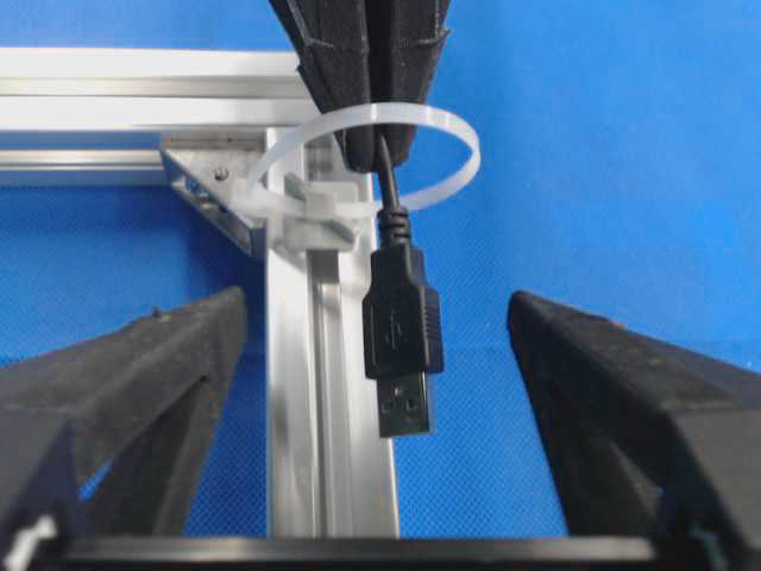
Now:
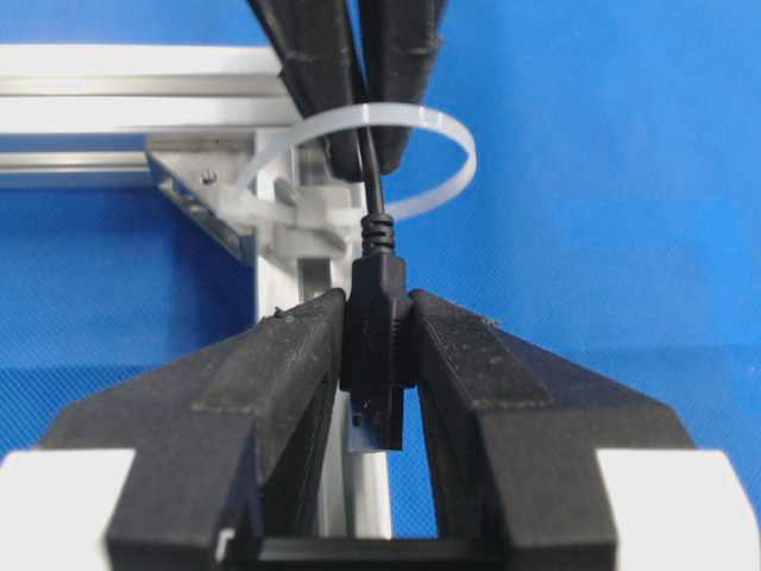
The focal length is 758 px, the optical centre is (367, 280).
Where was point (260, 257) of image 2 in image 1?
[271, 250]
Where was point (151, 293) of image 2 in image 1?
[162, 287]
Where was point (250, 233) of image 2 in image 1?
[260, 226]
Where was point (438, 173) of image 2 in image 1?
[441, 175]
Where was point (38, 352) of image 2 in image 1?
[52, 343]
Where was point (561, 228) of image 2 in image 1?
[561, 229]
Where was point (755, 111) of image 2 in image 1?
[748, 118]
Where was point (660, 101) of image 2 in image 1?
[656, 109]
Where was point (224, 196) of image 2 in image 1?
[236, 189]
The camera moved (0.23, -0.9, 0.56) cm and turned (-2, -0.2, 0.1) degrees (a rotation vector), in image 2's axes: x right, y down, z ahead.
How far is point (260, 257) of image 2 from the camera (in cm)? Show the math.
In image 1: (271, 250)
Lens distortion: small
With the camera's turn undone = (271, 250) rotated by (2, 0.2, -0.1) degrees = (273, 224)
Disparity in y = 224 - 257 = -33 px
Pixels from centre = 224 - 280 = -56 px
Depth = (focal length * move down - pixels from centre * move ahead) / disparity = (758 * (-0.9) - (-56) * 0.56) / (-33) = (-682.2 - (-31.36)) / (-33) = -650.84 / (-33) = 19.7 cm
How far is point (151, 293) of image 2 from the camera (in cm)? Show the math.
In image 1: (162, 287)
Lens distortion: small
With the camera's turn undone = (162, 287) rotated by (2, 0.2, -0.1) degrees = (165, 261)
Disparity in y = 261 - 293 = -32 px
Pixels from centre = 261 - 280 = -19 px
Depth = (focal length * move down - pixels from centre * move ahead) / disparity = (758 * (-0.9) - (-19) * 0.56) / (-32) = (-682.2 - (-10.64)) / (-32) = -671.56 / (-32) = 21.0 cm
